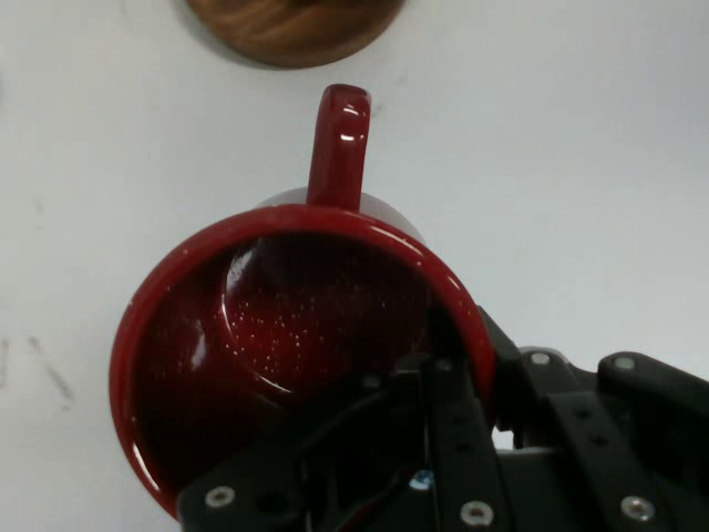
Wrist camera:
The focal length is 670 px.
Is the spot at pixel (127,366) further away from the camera than the spot at pixel (78,62)?
no
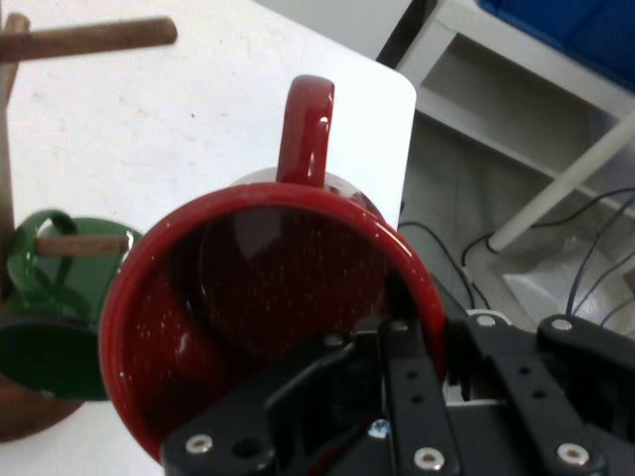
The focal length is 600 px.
Is the spot at pixel (260,341) further away from the camera than the spot at pixel (502,280)?
no
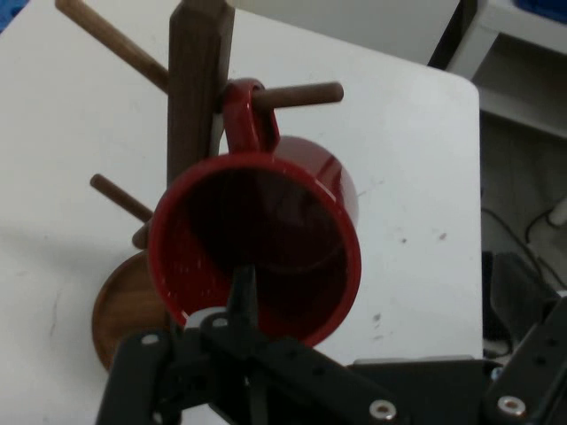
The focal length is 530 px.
Is the spot at pixel (489,233) further away from the camera than the spot at pixel (39,200)?
yes
